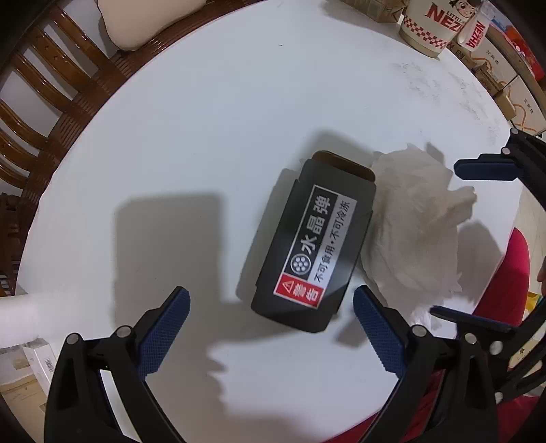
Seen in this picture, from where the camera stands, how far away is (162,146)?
0.508 ft

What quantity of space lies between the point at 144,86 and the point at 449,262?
0.317m

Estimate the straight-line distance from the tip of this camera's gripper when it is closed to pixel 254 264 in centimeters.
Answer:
2.0

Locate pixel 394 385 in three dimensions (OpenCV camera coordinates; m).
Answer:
(0.115, 0.146, 0.128)

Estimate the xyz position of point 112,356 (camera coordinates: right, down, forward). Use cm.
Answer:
(-5.6, 4.5, 4.7)

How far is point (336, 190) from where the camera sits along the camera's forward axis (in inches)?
4.59

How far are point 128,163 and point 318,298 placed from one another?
0.637ft

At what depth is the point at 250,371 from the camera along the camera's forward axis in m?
0.137

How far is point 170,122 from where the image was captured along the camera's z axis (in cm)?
15.7

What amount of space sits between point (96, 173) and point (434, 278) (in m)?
0.305

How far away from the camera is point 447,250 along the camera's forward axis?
88 mm

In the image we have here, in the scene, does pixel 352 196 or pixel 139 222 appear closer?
pixel 352 196

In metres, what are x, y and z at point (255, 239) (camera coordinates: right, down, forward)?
(-0.011, 0.007, 0.144)

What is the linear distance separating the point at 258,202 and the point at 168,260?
8.3 cm

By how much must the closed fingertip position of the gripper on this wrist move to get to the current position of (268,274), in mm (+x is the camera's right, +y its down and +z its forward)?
(-1, -9, -14)

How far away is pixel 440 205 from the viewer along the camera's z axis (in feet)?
0.313

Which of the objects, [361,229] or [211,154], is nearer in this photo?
[361,229]

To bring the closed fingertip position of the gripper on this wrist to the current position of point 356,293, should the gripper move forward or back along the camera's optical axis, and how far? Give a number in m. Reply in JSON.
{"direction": "back", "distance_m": 0.021}

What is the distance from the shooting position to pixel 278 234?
11.8cm

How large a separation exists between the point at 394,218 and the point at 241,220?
0.102 metres

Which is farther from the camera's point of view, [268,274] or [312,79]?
[312,79]

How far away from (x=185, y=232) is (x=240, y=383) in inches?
5.16

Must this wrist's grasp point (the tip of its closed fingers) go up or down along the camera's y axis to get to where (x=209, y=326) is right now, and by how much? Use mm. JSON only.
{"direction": "down", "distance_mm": 40}

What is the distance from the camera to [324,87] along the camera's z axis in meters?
0.150

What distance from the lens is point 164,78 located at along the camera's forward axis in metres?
0.162
